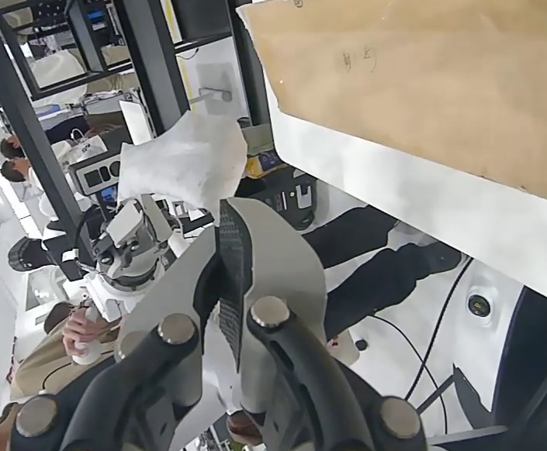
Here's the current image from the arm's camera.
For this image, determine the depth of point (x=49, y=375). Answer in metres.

0.832 m

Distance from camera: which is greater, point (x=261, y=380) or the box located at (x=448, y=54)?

the box located at (x=448, y=54)

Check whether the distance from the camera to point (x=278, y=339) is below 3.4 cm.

nope

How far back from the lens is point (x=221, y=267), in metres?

0.110 m

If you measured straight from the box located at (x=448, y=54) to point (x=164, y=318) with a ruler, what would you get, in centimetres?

22.0 cm

